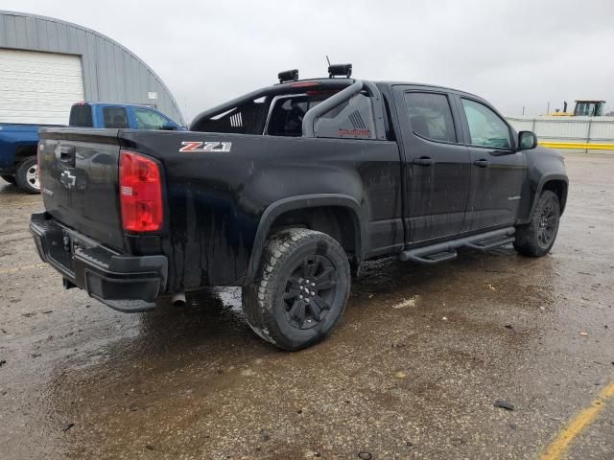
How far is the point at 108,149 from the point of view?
8.84 ft

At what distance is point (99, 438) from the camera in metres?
2.45

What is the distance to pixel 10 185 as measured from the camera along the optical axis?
12188mm

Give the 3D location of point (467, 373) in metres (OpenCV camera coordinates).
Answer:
(0.99, 0.89, 3.05)

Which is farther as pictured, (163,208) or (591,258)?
(591,258)

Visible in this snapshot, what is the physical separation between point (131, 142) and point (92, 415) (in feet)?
4.83

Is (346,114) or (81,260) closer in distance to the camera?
(81,260)

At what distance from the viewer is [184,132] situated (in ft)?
8.72

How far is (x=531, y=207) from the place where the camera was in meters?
5.50

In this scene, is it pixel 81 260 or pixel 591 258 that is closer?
pixel 81 260

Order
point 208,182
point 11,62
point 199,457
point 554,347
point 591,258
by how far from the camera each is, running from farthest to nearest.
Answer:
point 11,62 → point 591,258 → point 554,347 → point 208,182 → point 199,457

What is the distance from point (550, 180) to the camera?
18.7ft

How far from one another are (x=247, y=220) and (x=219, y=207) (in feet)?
0.63

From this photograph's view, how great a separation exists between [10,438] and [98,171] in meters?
1.44

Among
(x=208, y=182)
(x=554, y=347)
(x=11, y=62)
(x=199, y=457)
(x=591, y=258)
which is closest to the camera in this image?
(x=199, y=457)

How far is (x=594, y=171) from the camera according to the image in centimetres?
1753

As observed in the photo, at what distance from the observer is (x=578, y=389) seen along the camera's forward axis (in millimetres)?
2865

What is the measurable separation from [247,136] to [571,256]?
187 inches

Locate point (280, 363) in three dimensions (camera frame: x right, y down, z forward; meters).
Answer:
(-0.17, 0.86, 3.19)

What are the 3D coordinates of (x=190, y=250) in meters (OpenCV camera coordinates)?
(-0.65, 0.12, 2.78)

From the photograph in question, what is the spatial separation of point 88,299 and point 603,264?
5414 mm

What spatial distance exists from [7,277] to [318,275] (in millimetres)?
3502

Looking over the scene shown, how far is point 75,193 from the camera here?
122 inches
